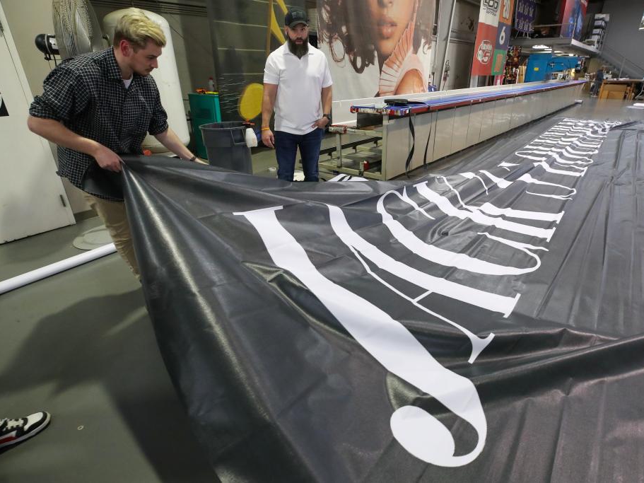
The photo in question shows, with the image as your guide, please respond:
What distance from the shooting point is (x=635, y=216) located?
1.87 m

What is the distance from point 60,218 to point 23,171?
403 millimetres

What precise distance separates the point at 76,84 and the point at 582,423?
176cm

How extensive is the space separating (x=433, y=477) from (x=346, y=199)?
1.26 meters

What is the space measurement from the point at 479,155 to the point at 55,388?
10.7 feet

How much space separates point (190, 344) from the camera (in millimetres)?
873

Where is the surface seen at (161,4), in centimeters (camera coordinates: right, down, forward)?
(-196, -289, 413)

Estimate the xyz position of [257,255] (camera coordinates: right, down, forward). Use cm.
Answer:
(-23, 5, 119)

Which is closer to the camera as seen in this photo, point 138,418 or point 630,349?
point 630,349

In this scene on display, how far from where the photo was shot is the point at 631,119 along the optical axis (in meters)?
6.62

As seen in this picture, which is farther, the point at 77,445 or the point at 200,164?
the point at 200,164

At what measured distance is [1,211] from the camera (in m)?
2.36

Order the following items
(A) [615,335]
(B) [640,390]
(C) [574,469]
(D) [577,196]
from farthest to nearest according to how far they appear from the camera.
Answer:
(D) [577,196]
(A) [615,335]
(B) [640,390]
(C) [574,469]

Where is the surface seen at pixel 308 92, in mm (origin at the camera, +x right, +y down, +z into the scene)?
(-90, -1010, 2288)

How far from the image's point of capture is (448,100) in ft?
12.8

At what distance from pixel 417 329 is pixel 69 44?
2.26 meters

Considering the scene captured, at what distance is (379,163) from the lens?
3.53 meters

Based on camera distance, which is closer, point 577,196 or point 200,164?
point 200,164

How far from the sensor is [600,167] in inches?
110

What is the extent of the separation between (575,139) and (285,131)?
11.9 ft

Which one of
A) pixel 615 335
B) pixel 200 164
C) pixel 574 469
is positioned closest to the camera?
pixel 574 469

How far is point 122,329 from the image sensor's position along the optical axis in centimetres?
157

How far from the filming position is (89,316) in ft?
5.46
